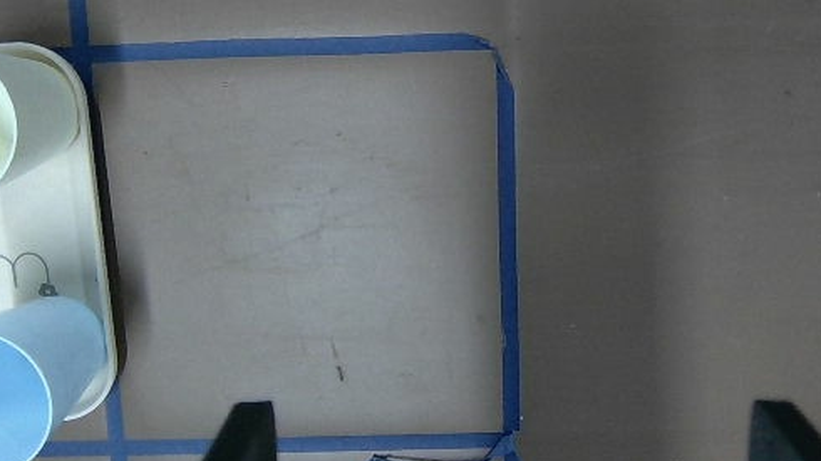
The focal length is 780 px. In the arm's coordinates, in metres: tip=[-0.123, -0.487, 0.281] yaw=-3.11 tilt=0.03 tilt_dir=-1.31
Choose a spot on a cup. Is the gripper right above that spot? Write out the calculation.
Cup: at (4, 378)
Spot straight below the gripper: (489, 195)
Offset right in the image ~ -0.277 m
Offset up in the image ~ -0.097 m
Image right, in the arm's axes = (cos(yaw), sin(yaw)) = (cos(-3.11), sin(-3.11)) = (-1.000, -0.032)
Image up, in the arm's axes = (-sin(yaw), cos(yaw)) = (0.032, -1.000)
Move = offset right * image right + offset up * image up = -0.277 * (-1.000, -0.032) + (-0.097) * (0.032, -1.000) = (0.274, 0.106) m
New position = tip + move = (-0.123, -0.487) + (0.274, 0.106) = (0.151, -0.381) m
Distance to move = sqrt(0.274**2 + 0.106**2) = 0.294 m
Lined up (within 0.02 m)? 0.294 >= 0.02, so no
